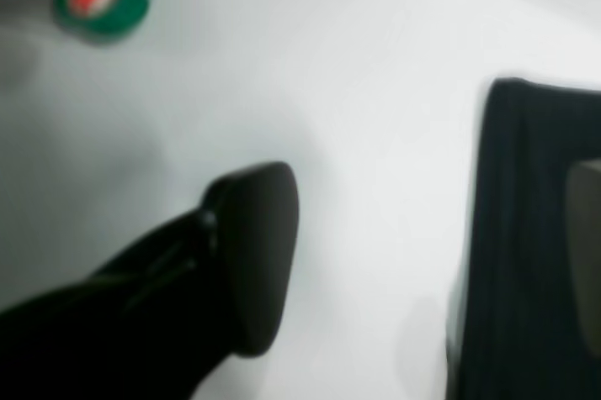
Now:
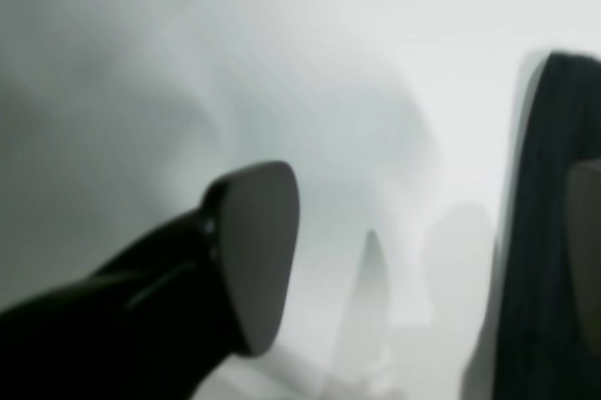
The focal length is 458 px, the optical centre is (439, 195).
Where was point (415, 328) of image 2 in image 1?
[415, 269]
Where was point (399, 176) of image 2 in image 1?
[403, 165]
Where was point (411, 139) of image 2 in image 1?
[411, 141]
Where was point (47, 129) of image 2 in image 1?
[164, 151]
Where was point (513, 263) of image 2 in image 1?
[485, 219]
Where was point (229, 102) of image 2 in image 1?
[288, 125]
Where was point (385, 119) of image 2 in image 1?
[393, 129]
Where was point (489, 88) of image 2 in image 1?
[464, 104]
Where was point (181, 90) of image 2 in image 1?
[256, 120]
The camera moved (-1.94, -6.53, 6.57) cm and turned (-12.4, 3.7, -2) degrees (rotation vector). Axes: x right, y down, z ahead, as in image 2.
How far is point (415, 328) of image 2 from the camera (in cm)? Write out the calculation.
Same point in image 1: (415, 269)
Lens distortion: small
Without the rotation = (415, 269) rotated by (12.4, -3.7, 2) degrees = (385, 168)
Parallax in y = 168 - 328 = -160 px
Pixels from centre = 168 - 195 = -27 px
Depth = (focal length × move down - pixels from centre × move ahead) / parallax = (458 × (-6.53) - (-27) × 6.57) / (-160) = (-2990.74 - (-177.39)) / (-160) = -2813.35 / (-160) = 17.6 cm
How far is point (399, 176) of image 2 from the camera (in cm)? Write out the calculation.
Same point in image 1: (403, 165)
Lens distortion: small
Without the rotation = (403, 165) rotated by (12.4, -3.7, 2) degrees = (374, 60)
Parallax in y = 60 - 176 = -116 px
Pixels from centre = 60 - 195 = -135 px
Depth = (focal length × move down - pixels from centre × move ahead) / parallax = (458 × (-6.53) - (-135) × 6.57) / (-116) = (-2990.74 - (-886.95)) / (-116) = -2103.79 / (-116) = 18.1 cm
